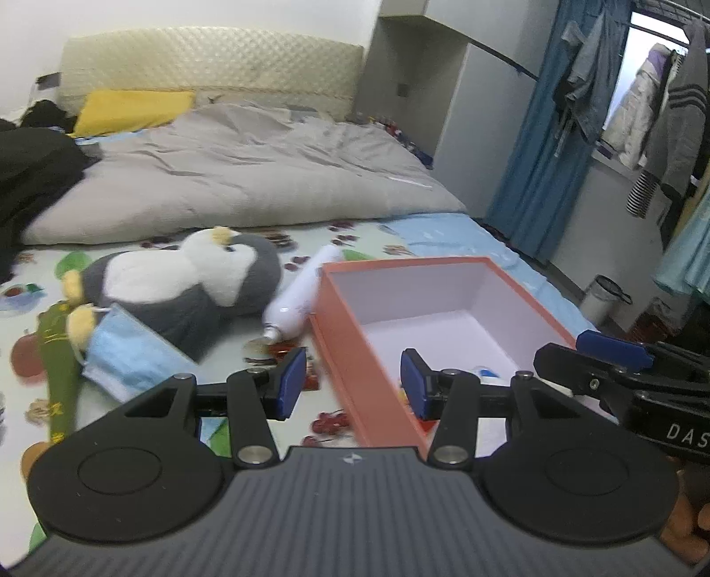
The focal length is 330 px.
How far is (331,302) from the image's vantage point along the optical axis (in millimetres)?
395

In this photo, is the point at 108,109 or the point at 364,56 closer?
the point at 108,109

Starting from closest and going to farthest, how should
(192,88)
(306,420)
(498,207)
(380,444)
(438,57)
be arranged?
(380,444) → (306,420) → (192,88) → (438,57) → (498,207)

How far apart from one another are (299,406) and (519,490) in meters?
0.361

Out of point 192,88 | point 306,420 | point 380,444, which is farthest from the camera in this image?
point 192,88

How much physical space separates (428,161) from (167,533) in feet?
6.862

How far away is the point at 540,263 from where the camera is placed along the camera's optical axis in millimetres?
2204

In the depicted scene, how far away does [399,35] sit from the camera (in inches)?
66.63

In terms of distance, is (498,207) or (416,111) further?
(498,207)

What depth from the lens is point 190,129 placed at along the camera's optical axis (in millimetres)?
912

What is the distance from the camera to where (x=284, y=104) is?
1686mm

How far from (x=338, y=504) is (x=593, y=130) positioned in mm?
1566

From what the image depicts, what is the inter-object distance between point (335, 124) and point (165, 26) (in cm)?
117.1

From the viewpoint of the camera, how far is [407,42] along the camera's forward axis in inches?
68.73

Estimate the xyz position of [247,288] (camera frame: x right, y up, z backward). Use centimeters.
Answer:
(-13.8, -1.3, -41.6)

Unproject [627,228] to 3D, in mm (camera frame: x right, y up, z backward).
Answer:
(1774, 324, -1594)

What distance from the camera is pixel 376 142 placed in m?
1.288

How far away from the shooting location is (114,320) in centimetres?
28.6

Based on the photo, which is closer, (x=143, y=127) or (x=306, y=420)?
(x=306, y=420)

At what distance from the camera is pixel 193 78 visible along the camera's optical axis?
1.397 metres

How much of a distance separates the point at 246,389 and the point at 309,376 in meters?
0.319

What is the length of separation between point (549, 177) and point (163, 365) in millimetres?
2361

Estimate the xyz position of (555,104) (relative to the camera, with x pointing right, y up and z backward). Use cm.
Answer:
(133.1, 115.5, -167.3)
